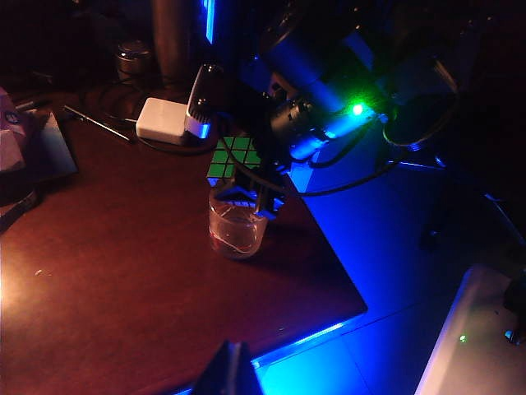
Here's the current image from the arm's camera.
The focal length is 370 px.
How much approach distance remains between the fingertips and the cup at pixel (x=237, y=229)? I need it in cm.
31.9
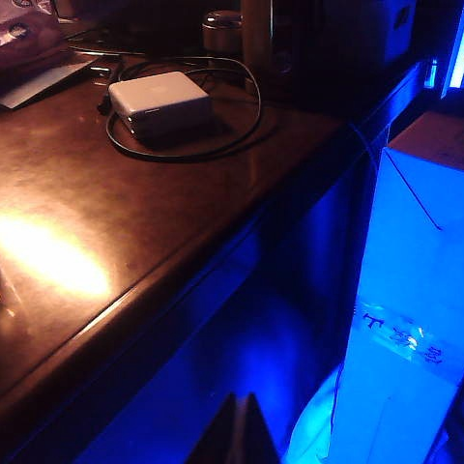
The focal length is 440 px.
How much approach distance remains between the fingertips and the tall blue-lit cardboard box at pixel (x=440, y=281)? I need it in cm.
23.3
